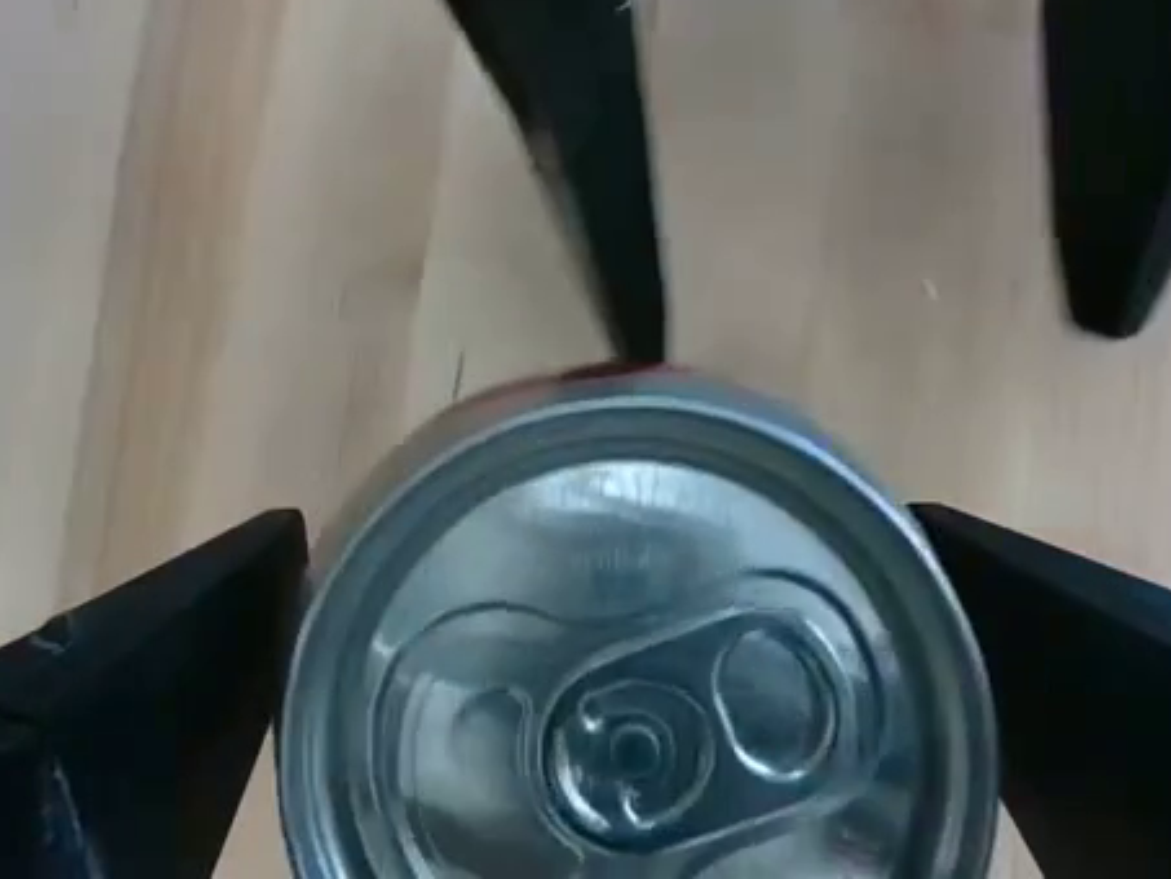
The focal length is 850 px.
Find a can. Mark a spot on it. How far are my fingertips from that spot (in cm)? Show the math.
Where the fingertips would meet: at (623, 555), depth ≈ 10.9 cm
Can: at (637, 673), depth ≈ 8.7 cm
Ahead = object depth - fingertip depth = 8.7 - 10.9 = -2.2 cm
Right of the fingertips ≈ -0.1 cm
Down from the fingertips ≈ 0.8 cm
Distance = √(ahead² + right² + down²) = √((-2.2)² + (-0.1)² + 0.8²) = 2.3 cm
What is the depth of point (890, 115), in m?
0.196
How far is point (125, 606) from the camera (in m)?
0.078
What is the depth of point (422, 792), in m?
0.086
